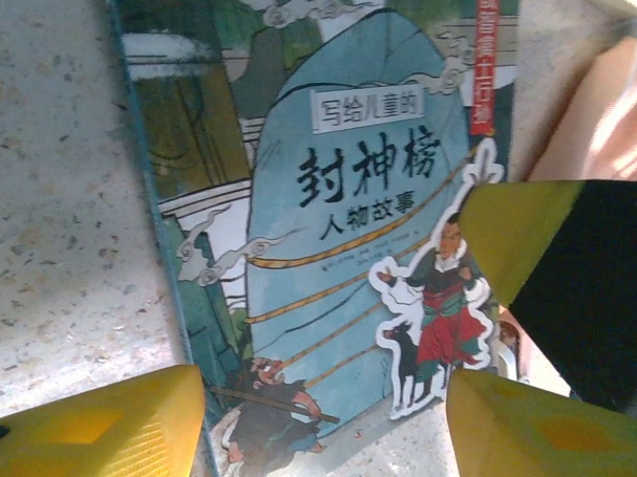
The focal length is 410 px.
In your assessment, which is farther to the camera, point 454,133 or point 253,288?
point 454,133

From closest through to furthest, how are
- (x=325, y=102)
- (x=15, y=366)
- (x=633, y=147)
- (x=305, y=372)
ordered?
(x=15, y=366)
(x=325, y=102)
(x=305, y=372)
(x=633, y=147)

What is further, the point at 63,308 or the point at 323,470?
the point at 323,470

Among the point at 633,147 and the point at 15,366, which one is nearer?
the point at 15,366

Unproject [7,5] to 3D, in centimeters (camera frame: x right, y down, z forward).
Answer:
(-6.6, -4.9, 8.6)

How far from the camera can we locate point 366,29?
0.469ft

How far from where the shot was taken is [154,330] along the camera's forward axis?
0.124 metres

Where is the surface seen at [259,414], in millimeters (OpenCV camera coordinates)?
(-22, 67, 156)

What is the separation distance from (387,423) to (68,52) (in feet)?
0.681

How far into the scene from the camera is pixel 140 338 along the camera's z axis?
121 mm

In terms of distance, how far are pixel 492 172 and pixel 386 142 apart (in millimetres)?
72

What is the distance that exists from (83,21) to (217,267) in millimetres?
74

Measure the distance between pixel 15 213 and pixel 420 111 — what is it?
0.143 metres

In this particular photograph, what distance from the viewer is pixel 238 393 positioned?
0.146m

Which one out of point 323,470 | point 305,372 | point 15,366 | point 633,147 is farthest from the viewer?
point 633,147

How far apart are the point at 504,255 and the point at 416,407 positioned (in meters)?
0.146

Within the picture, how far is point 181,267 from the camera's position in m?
0.121

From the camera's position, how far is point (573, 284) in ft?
0.306

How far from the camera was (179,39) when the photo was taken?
0.344 feet

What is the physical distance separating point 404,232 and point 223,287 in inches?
3.36

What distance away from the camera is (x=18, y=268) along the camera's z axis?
9.8 cm

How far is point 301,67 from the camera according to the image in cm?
13.0

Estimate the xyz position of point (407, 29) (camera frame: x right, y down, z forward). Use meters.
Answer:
(0.034, -0.079, 0.155)
